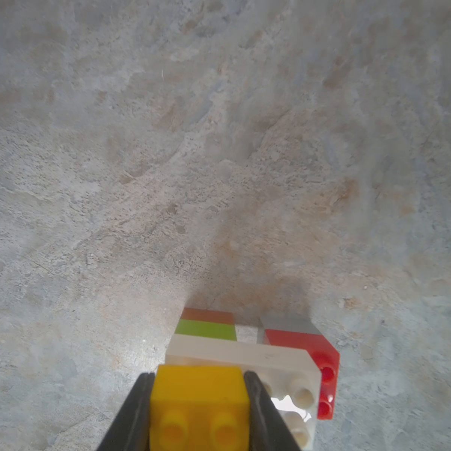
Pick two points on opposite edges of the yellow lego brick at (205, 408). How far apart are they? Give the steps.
True size ≈ 2.9 cm
Opposite edges: (150, 407), (249, 409)
Size in the image = √((249 - 150)² + (409 - 407)²) = 99 px
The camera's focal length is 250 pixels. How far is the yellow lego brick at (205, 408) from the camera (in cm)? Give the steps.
Distance = focal length · true size / size in the image = 250 · 2.9 / 99 = 7.3 cm
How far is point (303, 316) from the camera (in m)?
0.16
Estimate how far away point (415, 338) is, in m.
0.15
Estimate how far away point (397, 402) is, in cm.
15.6
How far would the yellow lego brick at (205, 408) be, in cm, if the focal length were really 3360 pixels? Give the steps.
Distance = focal length · true size / size in the image = 3360 · 2.9 / 99 = 98.4 cm
